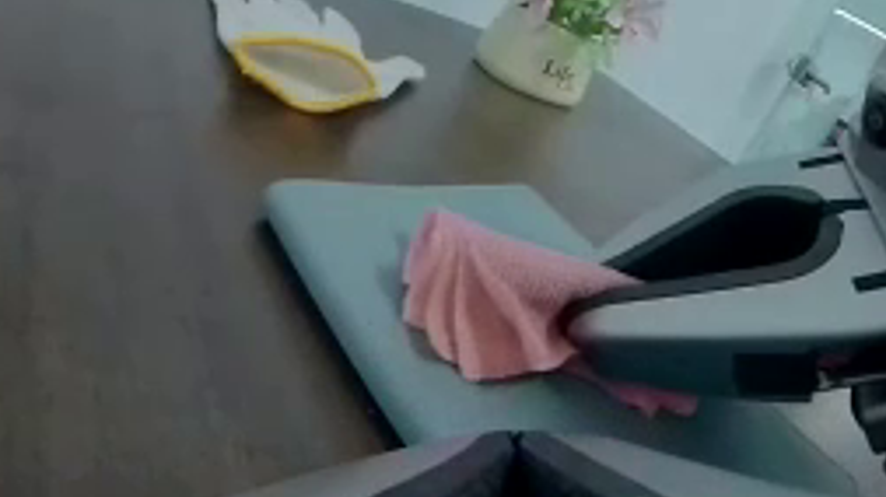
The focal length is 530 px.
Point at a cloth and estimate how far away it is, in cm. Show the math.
Position in the image: (488, 299)
Edge pixels: (536, 372), (576, 256)
Size in pixels = √((576 − 536)² + (372 − 256)²) = 123 px
Actual size ≈ 3.9 cm
Depth = focal length × actual size / size in pixels = 530 × 3.9 / 123 = 16.8 cm
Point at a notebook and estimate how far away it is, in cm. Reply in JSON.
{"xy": [341, 243], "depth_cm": 18.0}
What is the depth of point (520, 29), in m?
0.531
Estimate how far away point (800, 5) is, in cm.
142.5
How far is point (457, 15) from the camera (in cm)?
74.7
